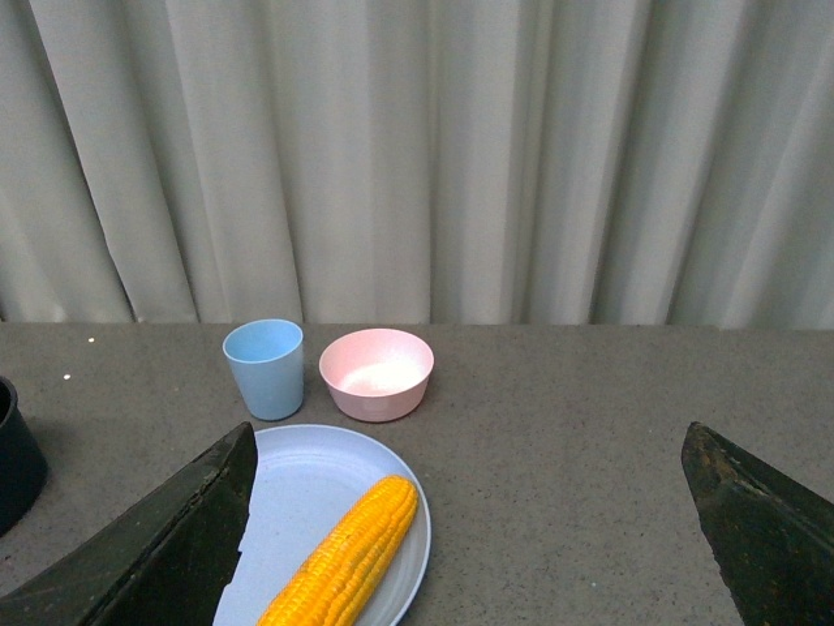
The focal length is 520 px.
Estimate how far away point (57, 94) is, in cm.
56.4
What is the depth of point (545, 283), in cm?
70.4
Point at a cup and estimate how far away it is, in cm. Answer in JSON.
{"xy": [265, 348], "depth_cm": 55.9}
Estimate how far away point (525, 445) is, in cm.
50.2
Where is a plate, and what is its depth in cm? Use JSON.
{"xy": [317, 468], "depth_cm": 47.2}
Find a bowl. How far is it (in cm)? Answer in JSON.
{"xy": [374, 371], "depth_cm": 60.5}
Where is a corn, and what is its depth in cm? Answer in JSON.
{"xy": [329, 592], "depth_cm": 32.3}
